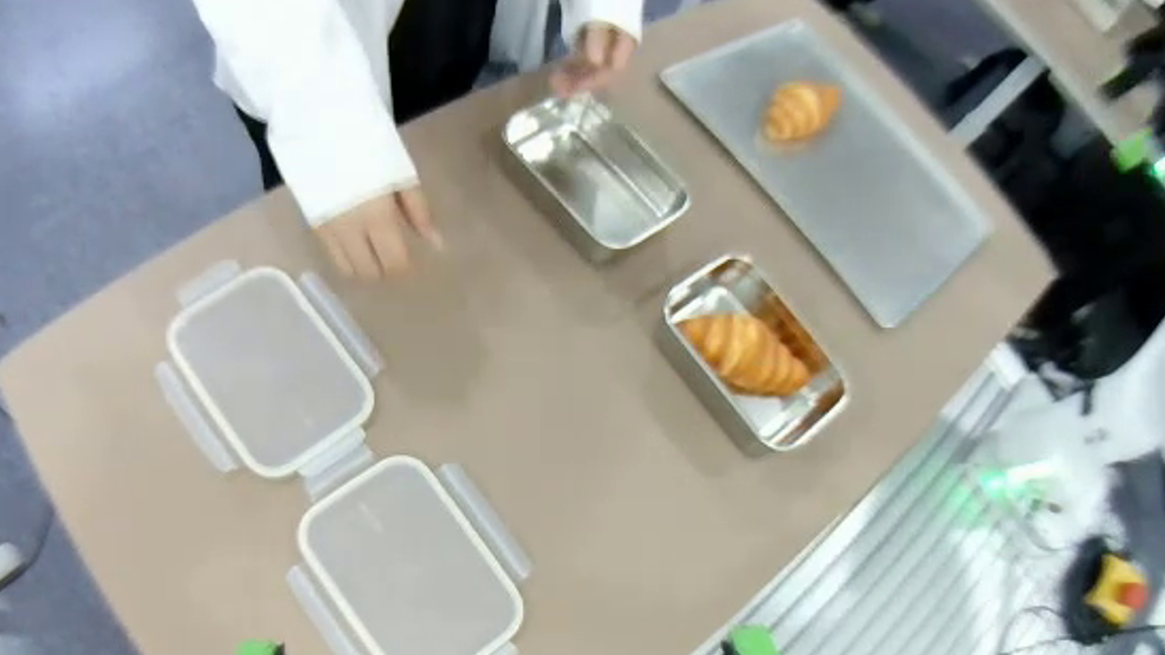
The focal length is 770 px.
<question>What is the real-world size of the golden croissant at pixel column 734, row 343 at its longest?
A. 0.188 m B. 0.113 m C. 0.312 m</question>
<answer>B</answer>
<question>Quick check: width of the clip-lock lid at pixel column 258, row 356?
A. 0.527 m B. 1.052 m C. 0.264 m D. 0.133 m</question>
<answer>D</answer>
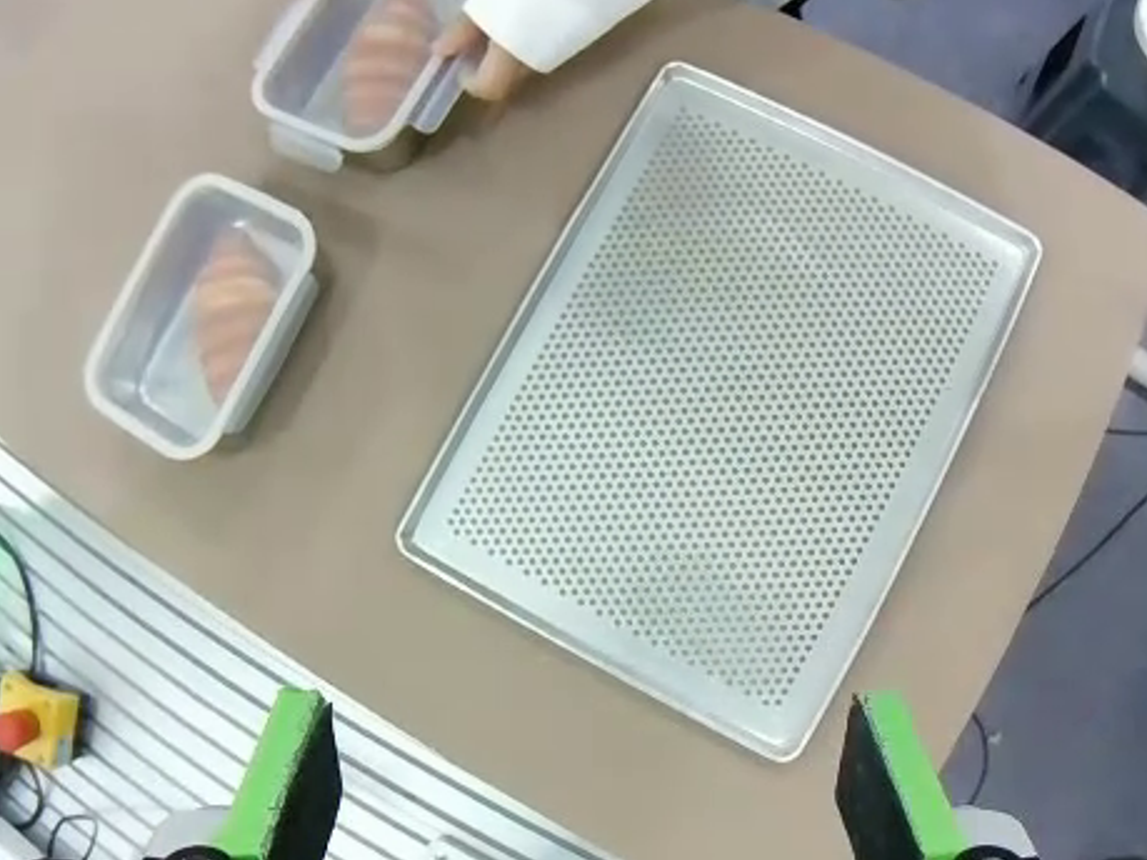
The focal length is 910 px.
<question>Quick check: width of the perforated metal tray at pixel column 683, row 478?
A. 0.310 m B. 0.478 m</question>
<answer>A</answer>
